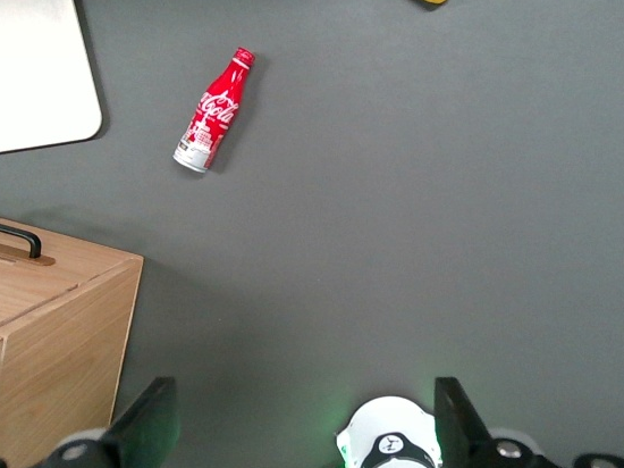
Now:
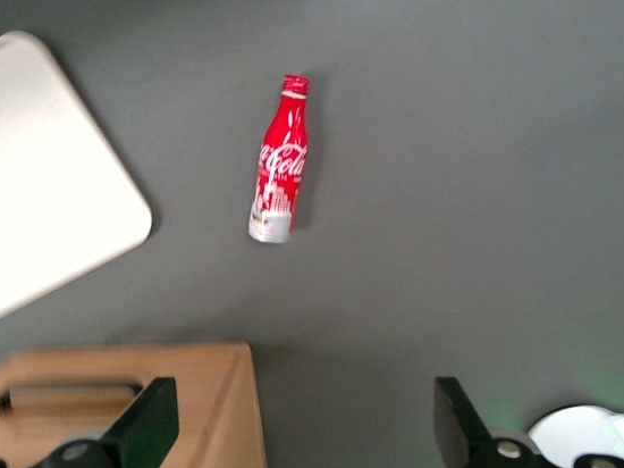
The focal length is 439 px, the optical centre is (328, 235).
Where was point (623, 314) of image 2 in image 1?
[450, 325]
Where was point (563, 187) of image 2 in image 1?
[425, 205]
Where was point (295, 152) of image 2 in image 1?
[227, 104]
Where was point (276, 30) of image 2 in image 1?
[244, 16]
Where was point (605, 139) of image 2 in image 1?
[462, 177]
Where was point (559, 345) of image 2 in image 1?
[396, 337]
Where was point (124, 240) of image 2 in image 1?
[72, 134]
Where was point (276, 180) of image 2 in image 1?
[206, 119]
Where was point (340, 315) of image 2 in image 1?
[227, 254]
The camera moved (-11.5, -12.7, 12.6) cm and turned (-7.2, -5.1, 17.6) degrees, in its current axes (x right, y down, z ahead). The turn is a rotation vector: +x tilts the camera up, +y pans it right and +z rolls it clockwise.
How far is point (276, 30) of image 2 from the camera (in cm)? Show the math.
In image 1: (244, 16)
Lens distortion: small
Corrected for the turn = (244, 16) rotated by (7.2, 5.1, -17.6) degrees = (205, -19)
Shift in x = 205 - 276 = -71 px
Pixels from centre = 205 - 328 = -123 px
Depth = (focal length × move right - pixels from centre × move ahead) / shift = (439 × (-11.5) - (-123) × 12.6) / (-71) = (-5048.5 - (-1549.8)) / (-71) = -3498.7 / (-71) = 49.3 cm
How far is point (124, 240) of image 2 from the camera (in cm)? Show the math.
In image 1: (72, 134)
Lens distortion: small
Corrected for the turn = (72, 134) rotated by (7.2, 5.1, -17.6) degrees = (90, 157)
Shift in y = 157 - 240 = -83 px
Pixels from centre = 157 - 235 = -78 px
Depth = (focal length × move down - pixels from centre × move ahead) / shift = (439 × (-12.7) - (-78) × 12.6) / (-83) = (-5575.3 - (-982.8)) / (-83) = -4592.5 / (-83) = 55.3 cm
